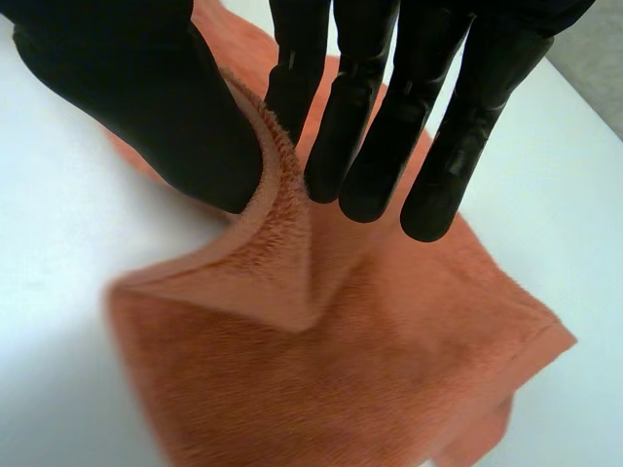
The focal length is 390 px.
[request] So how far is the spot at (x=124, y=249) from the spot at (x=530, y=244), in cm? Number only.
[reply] 32.6
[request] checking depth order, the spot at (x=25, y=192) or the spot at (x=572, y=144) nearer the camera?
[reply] spot at (x=25, y=192)
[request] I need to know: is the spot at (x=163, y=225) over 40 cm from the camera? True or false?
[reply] false
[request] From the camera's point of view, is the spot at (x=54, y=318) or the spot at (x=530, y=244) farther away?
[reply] spot at (x=530, y=244)
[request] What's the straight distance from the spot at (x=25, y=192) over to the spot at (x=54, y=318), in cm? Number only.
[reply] 6.8
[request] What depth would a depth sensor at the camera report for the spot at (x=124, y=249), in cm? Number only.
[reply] 19.8
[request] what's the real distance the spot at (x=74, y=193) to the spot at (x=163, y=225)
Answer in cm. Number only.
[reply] 4.8
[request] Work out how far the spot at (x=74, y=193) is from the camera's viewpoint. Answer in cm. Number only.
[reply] 20.2
